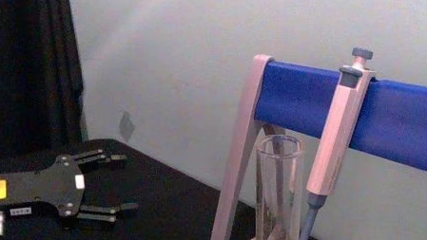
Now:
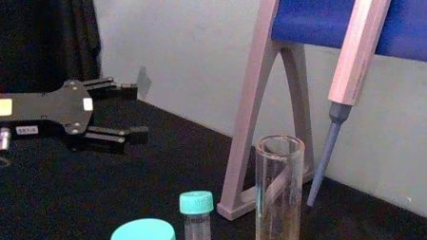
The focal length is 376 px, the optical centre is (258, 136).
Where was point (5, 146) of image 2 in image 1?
[0, 231]
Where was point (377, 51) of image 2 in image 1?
[350, 145]
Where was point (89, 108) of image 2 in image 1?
[81, 186]
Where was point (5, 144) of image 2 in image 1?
[0, 229]
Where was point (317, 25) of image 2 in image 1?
[296, 113]
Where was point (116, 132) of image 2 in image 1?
[107, 210]
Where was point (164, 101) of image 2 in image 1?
[148, 148]
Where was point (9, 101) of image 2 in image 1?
[4, 182]
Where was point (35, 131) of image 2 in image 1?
[28, 212]
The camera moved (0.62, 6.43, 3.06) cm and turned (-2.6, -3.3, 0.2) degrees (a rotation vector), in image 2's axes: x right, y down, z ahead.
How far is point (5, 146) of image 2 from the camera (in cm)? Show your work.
Match in image 1: (0, 231)
Lens distortion: small
Without the rotation = (0, 231) rotated by (2.6, 3.3, -0.2) degrees = (33, 211)
Parallax in y = 211 − 146 = 65 px
Pixels from centre = 211 − 136 = 75 px
Depth = (focal length × move down − pixels from centre × move ahead) / parallax = (376 × 6.43 − 75 × 3.06) / 65 = (2417.68 − 229.5) / 65 = 2188.18 / 65 = 33.7 cm
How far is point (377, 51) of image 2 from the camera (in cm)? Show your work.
Match in image 1: (350, 145)
Lens distortion: small
Without the rotation = (350, 145) rotated by (2.6, 3.3, -0.2) degrees = (373, 128)
Parallax in y = 128 − 51 = 77 px
Pixels from centre = 128 − 136 = -8 px
Depth = (focal length × move down − pixels from centre × move ahead) / parallax = (376 × 6.43 − (-8) × 3.06) / 77 = (2417.68 − (-24.48)) / 77 = 2442.16 / 77 = 31.7 cm
